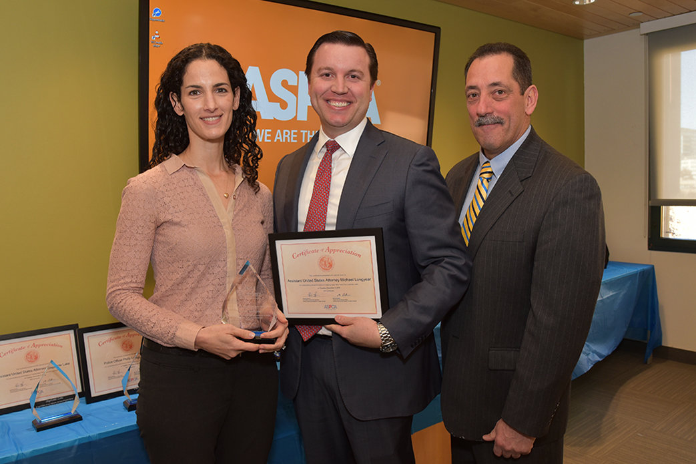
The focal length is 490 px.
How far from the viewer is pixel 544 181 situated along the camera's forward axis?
142 centimetres

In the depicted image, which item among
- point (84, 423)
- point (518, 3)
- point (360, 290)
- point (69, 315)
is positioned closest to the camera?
point (360, 290)

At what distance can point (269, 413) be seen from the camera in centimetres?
152

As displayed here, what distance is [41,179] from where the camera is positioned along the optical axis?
2.21 metres

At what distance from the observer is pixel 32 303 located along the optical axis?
222 cm

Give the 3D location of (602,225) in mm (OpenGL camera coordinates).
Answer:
(715, 19, -1392)

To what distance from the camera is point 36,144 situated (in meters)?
2.19

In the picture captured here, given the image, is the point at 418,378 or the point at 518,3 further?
the point at 518,3

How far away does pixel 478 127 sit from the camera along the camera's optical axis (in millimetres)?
1608

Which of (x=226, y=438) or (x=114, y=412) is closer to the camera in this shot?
(x=226, y=438)

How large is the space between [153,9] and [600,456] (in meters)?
3.47

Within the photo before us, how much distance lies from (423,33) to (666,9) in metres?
2.43

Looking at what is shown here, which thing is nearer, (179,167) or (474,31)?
(179,167)

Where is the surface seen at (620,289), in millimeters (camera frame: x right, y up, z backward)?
(2277, -480, -4137)

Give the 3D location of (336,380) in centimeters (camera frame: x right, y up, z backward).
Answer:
(-3, -43, -142)

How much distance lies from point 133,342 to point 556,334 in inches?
72.5

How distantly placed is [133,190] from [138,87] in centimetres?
118

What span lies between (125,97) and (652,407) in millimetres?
4037

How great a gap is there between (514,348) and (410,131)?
7.36ft

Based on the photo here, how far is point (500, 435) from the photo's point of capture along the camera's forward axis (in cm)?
141

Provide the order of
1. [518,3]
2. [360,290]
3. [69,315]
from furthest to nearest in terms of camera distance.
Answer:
[518,3], [69,315], [360,290]

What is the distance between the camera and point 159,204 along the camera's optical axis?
4.60 ft

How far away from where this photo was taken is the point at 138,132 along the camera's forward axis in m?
2.43
